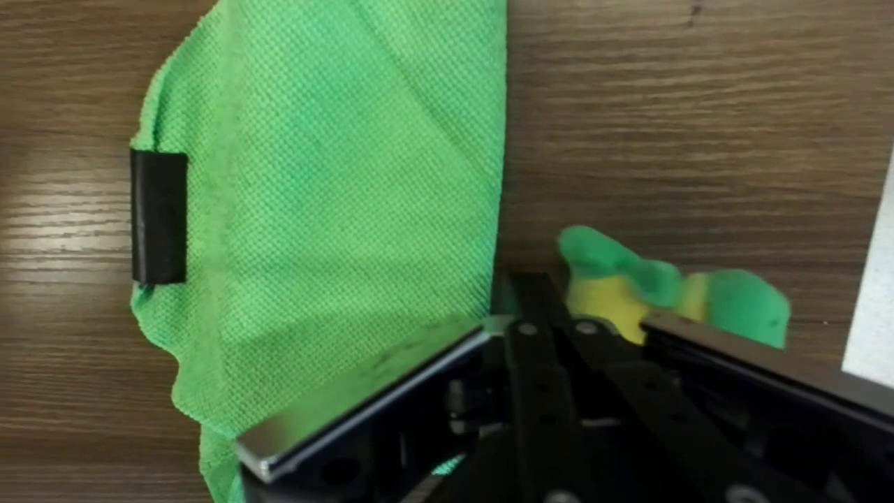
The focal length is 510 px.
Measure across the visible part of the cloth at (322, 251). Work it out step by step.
Physical span ≈ 11.5 cm
Opposite edges: (187, 251), (495, 251)
Span in the image = 495 − 187 = 308 px
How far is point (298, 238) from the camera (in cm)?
17.1
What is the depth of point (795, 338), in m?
0.19
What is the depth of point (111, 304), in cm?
20.6
